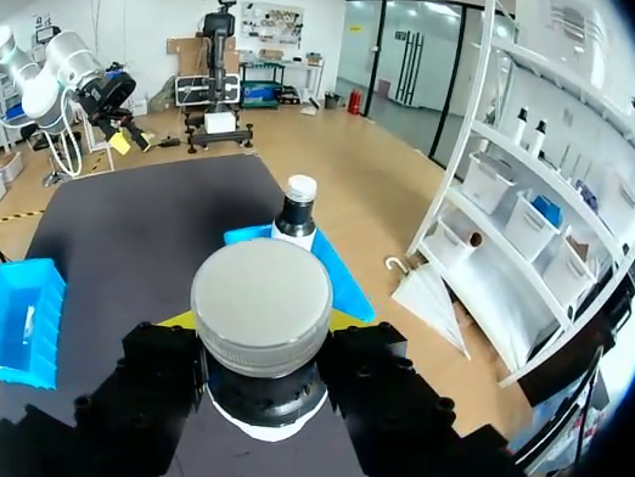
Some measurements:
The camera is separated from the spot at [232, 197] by 0.6 m.
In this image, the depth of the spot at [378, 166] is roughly 2.7 m.
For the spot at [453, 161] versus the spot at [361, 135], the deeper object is the spot at [361, 135].
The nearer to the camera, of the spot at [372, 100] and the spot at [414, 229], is the spot at [414, 229].
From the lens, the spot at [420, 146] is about 3.4 m away.
